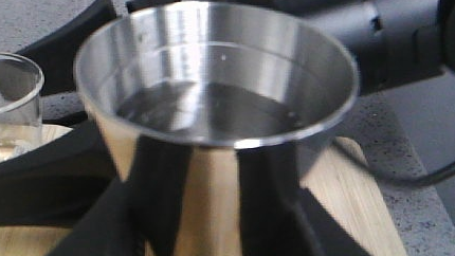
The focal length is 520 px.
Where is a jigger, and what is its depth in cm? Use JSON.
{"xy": [216, 99], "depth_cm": 11.4}
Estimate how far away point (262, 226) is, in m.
0.088
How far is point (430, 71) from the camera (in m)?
0.235
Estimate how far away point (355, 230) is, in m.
0.251
